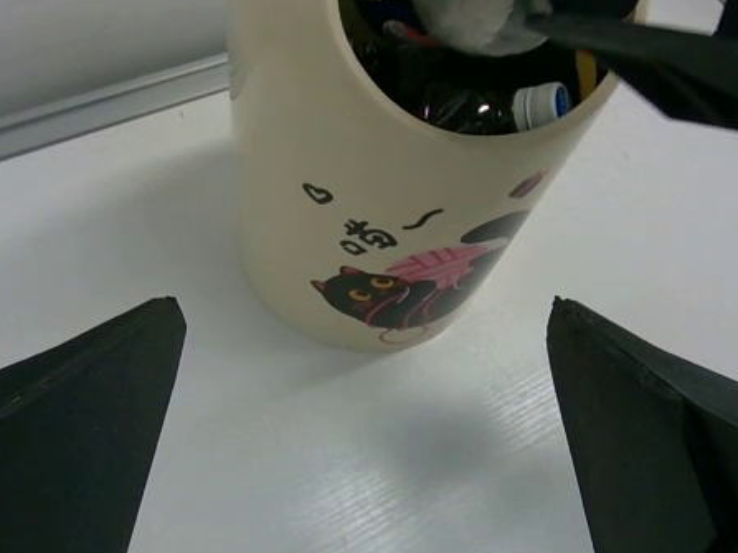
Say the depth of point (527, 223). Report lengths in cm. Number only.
56.1
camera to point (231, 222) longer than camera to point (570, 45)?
yep
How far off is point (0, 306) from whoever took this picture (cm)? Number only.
46.6
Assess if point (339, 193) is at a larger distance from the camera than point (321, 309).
nope
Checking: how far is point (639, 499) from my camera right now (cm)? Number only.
9.9
